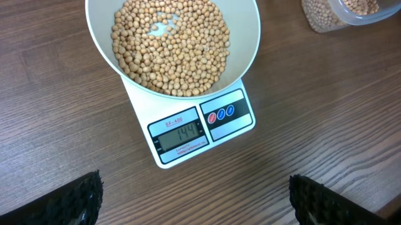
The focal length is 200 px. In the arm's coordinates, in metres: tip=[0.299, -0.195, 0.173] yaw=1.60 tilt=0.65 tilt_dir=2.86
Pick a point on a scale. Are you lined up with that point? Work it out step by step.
Scale: at (139, 102)
Going straight down, the gripper lands at: (170, 158)
Error right in the picture ≈ -0.041 m
Error up in the picture ≈ 0.068 m
Picture right, in the arm's axes = (cos(yaw), sin(yaw)) = (cos(1.60), sin(1.60)) = (-0.029, 1.000)
Picture up, in the arm's axes = (-sin(yaw), cos(yaw)) = (-1.000, -0.029)
Move = error right × picture right + error up × picture up = -0.041 × (-0.029, 1.000) + 0.068 × (-1.000, -0.029) = (-0.067, -0.043) m
Goal = tip + move = (0.299, -0.195) + (-0.067, -0.043) = (0.232, -0.238) m
Distance to move = √((-0.067)² + (-0.043)²) = 0.080 m
Lined up (within 0.02 m)? 0.080 ≥ 0.02, so no
